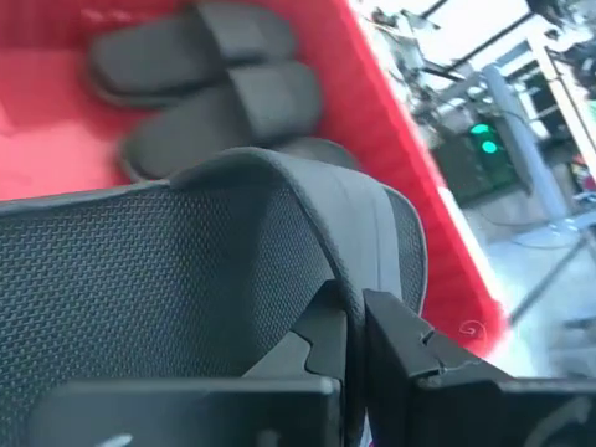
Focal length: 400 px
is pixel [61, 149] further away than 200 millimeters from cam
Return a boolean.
True
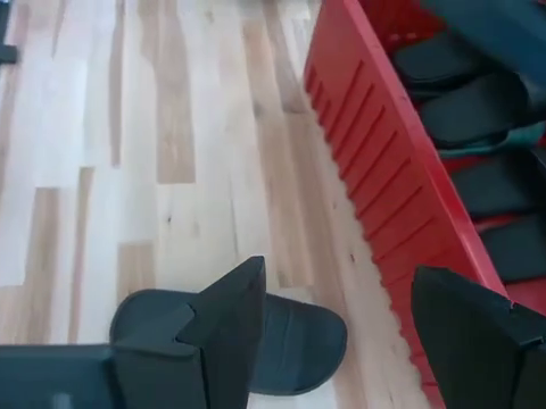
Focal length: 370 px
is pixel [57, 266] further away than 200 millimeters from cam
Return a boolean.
True
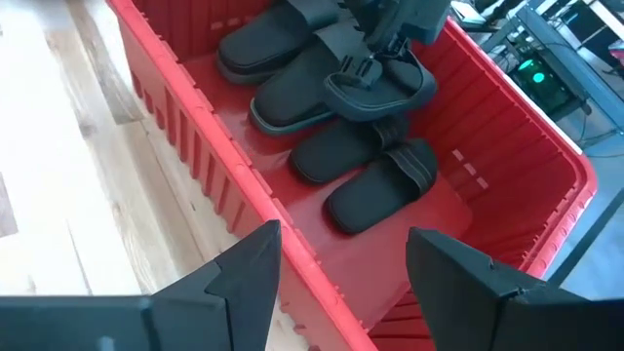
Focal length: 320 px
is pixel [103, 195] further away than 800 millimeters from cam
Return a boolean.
False
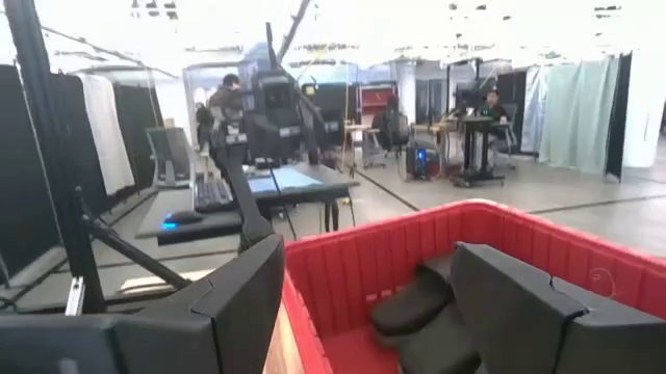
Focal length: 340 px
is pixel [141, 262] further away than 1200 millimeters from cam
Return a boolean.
False
